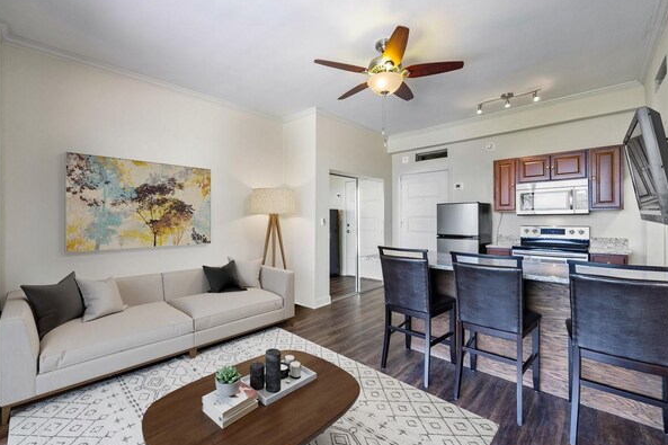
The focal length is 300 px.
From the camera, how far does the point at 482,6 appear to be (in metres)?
2.29

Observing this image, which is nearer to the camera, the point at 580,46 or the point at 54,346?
the point at 54,346

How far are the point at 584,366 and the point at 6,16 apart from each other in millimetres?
5169

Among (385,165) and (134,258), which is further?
(385,165)

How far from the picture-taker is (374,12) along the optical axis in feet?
7.74

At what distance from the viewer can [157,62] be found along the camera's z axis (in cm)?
314

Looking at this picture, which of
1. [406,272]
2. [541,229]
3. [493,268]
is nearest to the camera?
[493,268]

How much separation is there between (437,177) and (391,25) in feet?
11.4

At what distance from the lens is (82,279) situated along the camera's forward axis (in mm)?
2807

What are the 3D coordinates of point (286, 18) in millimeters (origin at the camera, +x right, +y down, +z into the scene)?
(-385, -1667, 2444)

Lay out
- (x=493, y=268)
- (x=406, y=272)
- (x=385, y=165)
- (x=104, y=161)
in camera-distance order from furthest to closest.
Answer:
(x=385, y=165) > (x=104, y=161) > (x=406, y=272) > (x=493, y=268)

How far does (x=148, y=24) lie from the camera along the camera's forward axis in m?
2.51

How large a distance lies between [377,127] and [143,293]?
4.35 m

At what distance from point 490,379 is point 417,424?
3.05 feet

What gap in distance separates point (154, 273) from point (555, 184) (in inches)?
208

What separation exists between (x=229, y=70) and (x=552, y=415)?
4.17m

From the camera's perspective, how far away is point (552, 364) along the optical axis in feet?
7.60

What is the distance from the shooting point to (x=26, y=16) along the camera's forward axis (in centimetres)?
244

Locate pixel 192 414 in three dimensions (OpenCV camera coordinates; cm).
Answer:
(-70, 95, 153)

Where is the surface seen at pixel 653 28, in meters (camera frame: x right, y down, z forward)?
(2.73, -1.66, 2.53)

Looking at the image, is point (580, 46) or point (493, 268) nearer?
point (493, 268)

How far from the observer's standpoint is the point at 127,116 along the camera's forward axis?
132 inches

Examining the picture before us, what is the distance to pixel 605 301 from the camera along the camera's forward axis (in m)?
1.67
